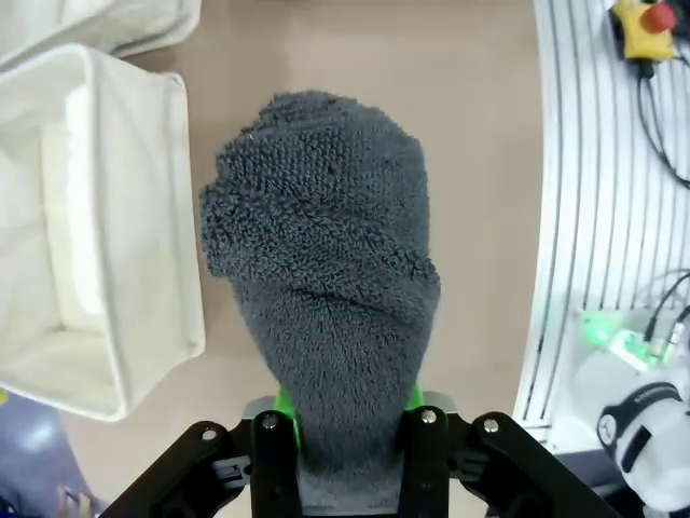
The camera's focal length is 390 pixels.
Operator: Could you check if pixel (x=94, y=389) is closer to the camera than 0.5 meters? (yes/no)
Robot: Yes.
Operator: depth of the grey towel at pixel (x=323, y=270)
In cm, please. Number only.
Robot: 9
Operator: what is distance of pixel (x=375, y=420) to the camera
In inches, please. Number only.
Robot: 4
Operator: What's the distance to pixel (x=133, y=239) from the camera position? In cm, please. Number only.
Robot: 26
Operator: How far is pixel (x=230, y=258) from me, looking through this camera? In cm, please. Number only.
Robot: 10
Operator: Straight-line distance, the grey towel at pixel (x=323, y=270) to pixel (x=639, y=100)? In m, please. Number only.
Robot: 0.57
